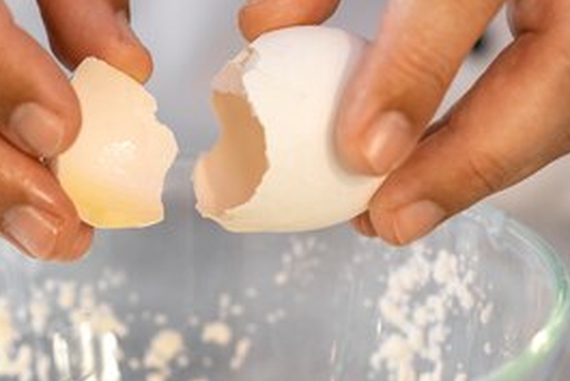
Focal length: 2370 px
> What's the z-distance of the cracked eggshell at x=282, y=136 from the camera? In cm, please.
51.4 centimetres.
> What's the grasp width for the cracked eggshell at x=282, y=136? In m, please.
0.045 metres.
